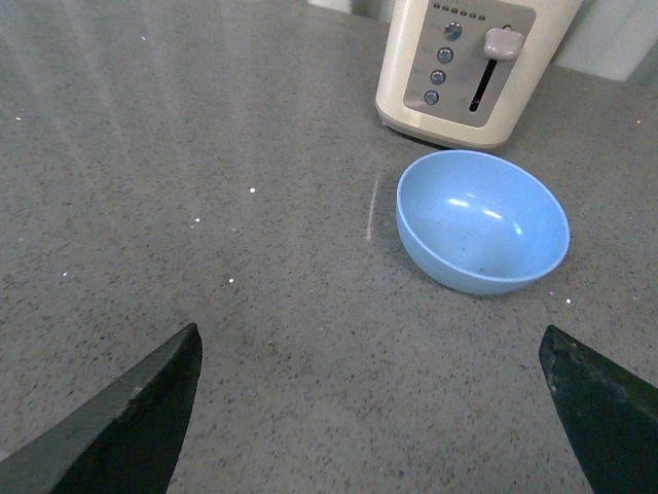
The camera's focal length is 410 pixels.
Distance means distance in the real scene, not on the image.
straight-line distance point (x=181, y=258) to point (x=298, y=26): 45.6 cm
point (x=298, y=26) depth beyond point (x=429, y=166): 26.9 cm
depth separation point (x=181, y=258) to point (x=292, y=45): 24.6 cm
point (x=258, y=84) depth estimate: 49.9 cm
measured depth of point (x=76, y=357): 26.5 cm
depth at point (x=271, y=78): 51.1 cm
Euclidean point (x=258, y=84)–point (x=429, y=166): 26.5 cm
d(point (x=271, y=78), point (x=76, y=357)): 38.8 cm
